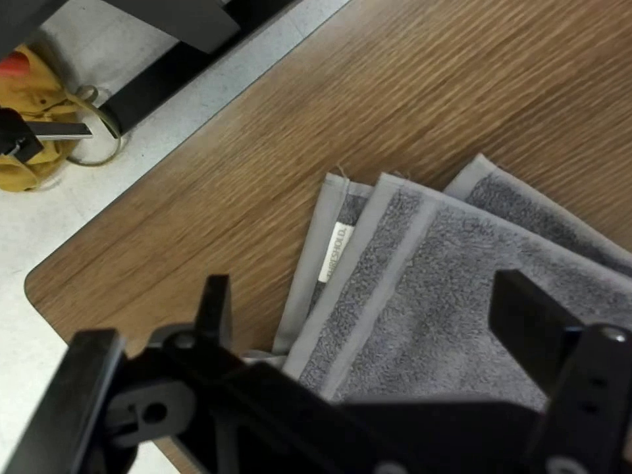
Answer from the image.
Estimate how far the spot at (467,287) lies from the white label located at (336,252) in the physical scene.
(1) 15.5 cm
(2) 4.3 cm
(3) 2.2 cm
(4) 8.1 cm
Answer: (4) 8.1 cm
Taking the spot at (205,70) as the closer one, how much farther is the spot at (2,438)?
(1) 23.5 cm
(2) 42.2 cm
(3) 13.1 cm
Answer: (1) 23.5 cm
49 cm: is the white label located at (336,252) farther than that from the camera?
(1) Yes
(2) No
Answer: (2) No
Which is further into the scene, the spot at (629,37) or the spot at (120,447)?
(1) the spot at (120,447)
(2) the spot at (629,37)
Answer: (2) the spot at (629,37)
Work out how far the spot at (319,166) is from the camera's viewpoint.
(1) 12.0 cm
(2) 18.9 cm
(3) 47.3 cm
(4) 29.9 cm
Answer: (4) 29.9 cm
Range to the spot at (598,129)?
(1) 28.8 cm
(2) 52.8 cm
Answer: (1) 28.8 cm
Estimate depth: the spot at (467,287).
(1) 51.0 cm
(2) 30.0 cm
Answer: (2) 30.0 cm
